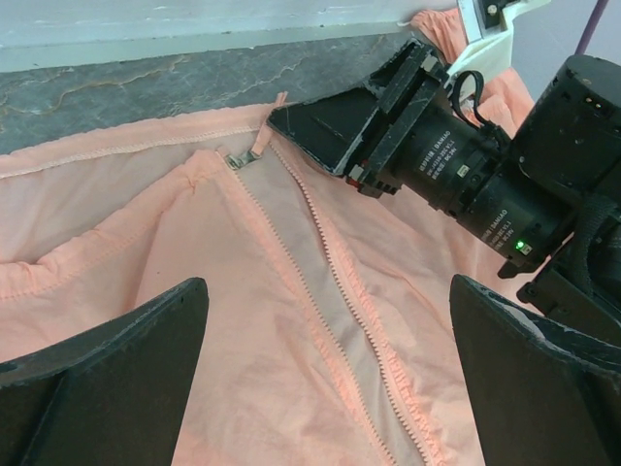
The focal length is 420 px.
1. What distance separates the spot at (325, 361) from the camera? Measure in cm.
28.9
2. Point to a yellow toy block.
can't see any yellow toy block
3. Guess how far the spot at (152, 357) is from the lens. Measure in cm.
10.5
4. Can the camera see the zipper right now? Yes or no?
yes
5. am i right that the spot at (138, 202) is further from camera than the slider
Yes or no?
no
